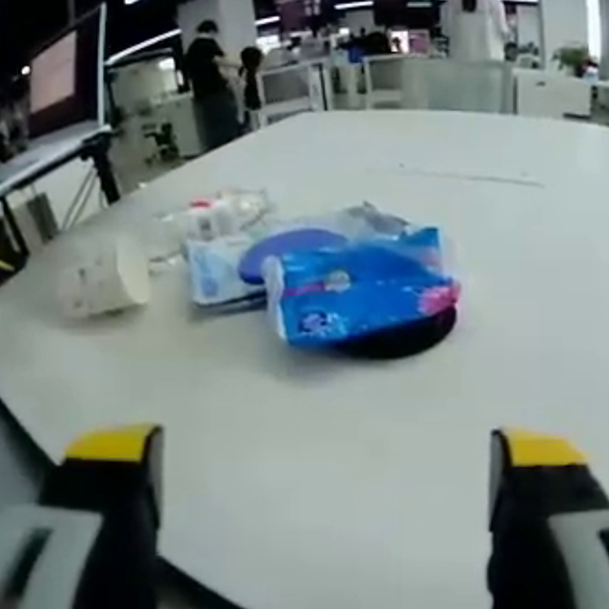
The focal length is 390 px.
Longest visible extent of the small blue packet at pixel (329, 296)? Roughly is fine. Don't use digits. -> Thirteen centimetres.
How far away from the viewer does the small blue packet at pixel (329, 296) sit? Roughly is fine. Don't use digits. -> Twenty-seven centimetres.
